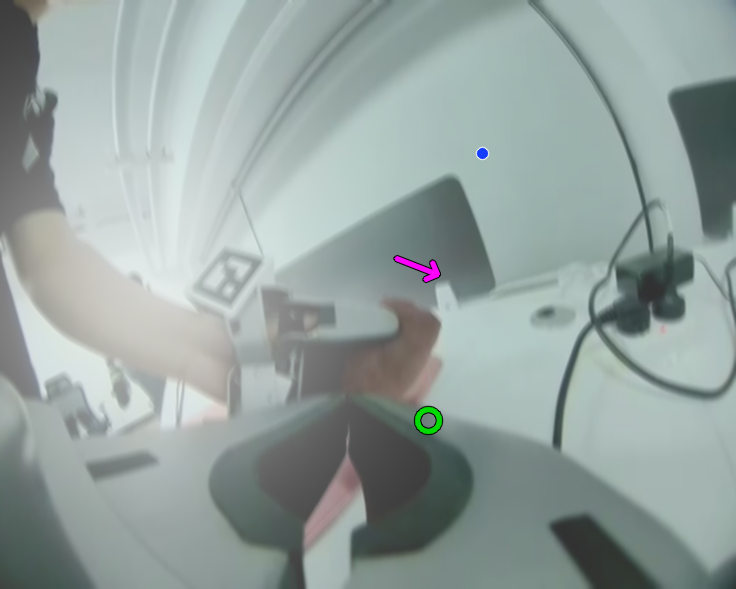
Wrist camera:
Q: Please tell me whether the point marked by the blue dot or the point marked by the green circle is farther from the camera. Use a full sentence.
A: Looking at the point marked by the blue dot and the point marked by the green circle, the one further back is the point marked by the blue dot.
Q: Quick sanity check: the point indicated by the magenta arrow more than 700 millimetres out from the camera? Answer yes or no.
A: no
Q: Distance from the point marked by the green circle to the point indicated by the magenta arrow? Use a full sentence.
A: The point indicated by the magenta arrow and the point marked by the green circle sit about 398 millimetres from each other.
